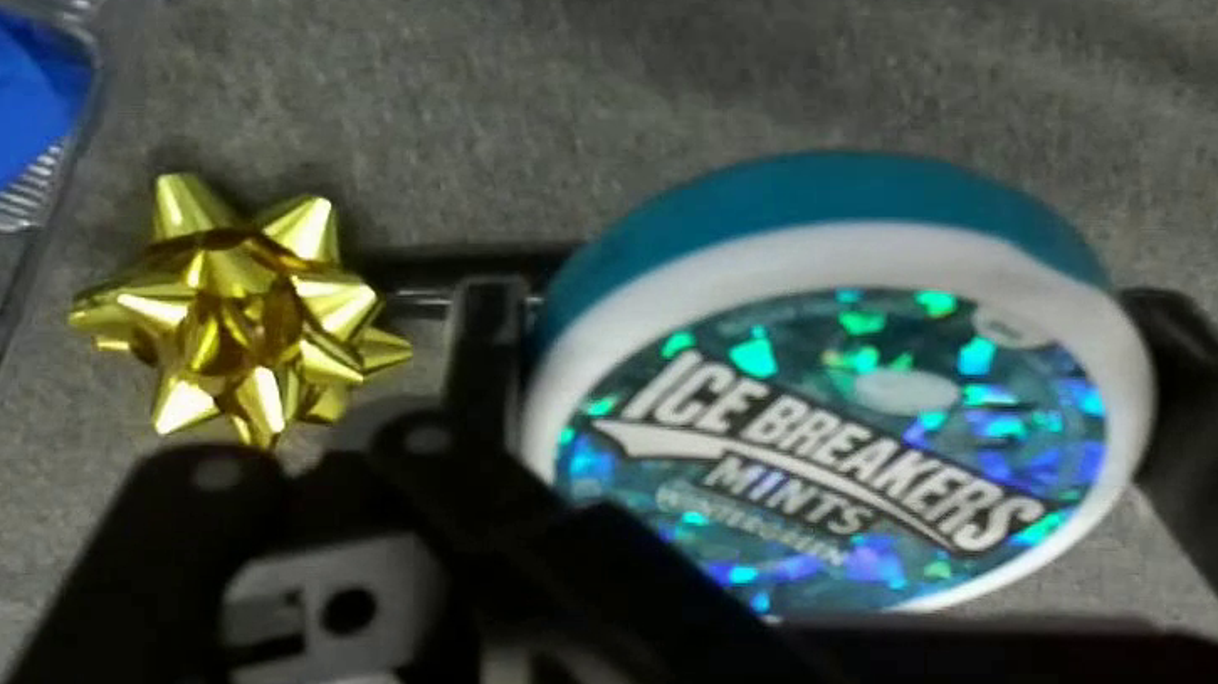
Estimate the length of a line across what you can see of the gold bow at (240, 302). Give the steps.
True size ≈ 4.9 cm
Opposite edges: (156, 370), (339, 225)
Size in pixels = √((339 − 156)² + (370 − 225)²) = 233 px
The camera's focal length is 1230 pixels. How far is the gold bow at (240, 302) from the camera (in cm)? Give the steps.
Depth = focal length × true size / size in pixels = 1230 × 4.9 / 233 = 25.9 cm
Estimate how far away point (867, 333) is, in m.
0.14
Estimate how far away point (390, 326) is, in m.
0.29
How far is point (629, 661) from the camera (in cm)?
8.3
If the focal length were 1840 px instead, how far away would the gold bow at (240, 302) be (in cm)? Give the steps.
Depth = focal length × true size / size in pixels = 1840 × 4.9 / 233 = 38.7 cm
